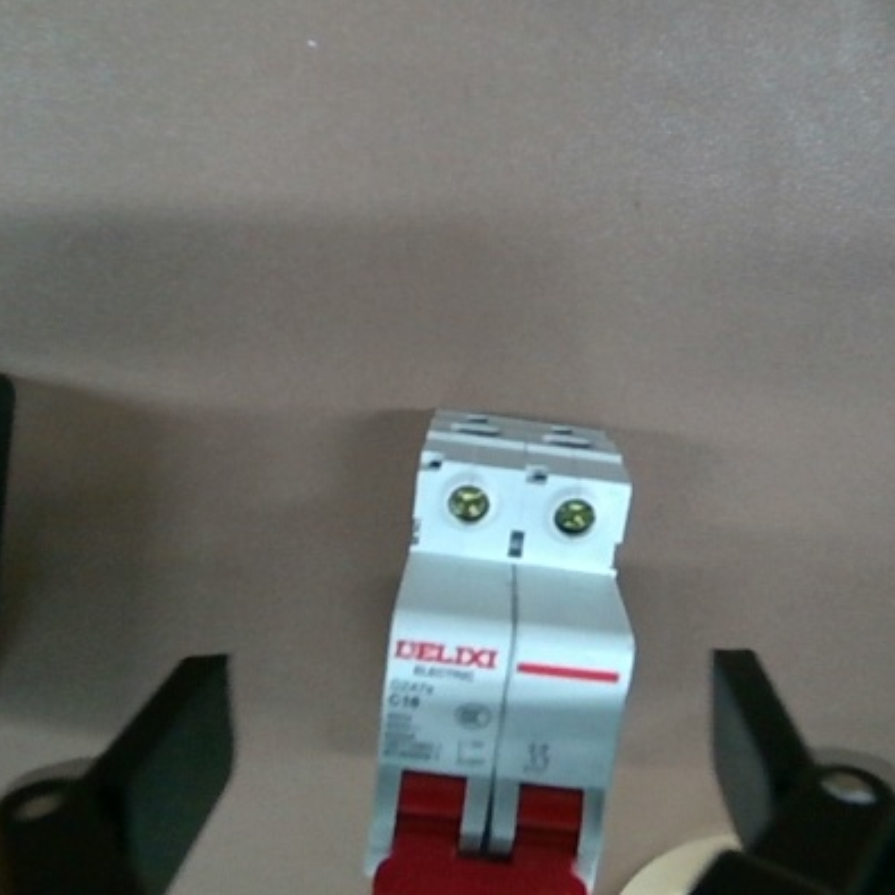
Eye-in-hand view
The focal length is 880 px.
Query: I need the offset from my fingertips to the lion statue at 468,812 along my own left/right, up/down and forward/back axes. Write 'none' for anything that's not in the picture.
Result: none
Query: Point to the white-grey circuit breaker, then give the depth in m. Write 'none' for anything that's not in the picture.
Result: 513,626, 0.13 meters
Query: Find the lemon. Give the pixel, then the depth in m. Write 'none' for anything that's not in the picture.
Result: none
